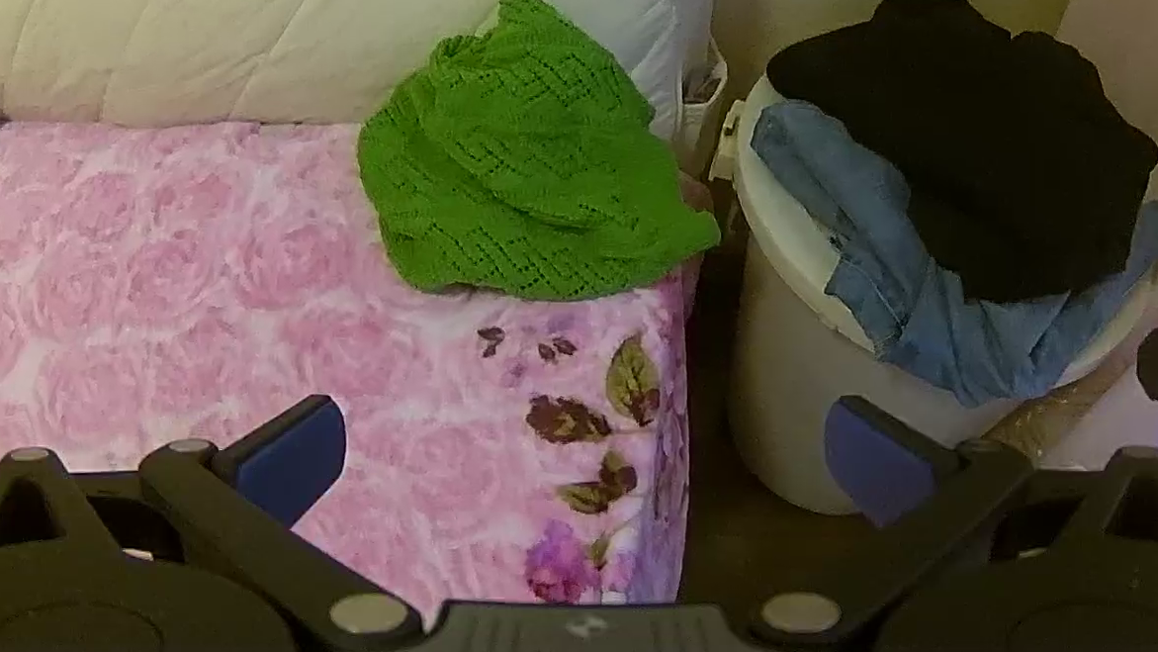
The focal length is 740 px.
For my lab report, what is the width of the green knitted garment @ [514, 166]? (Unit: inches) Probably around 10.5in.
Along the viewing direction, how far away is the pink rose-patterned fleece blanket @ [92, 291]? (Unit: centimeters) Approximately 64.4cm.
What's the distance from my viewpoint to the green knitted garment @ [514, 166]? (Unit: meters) It's 0.614m away.
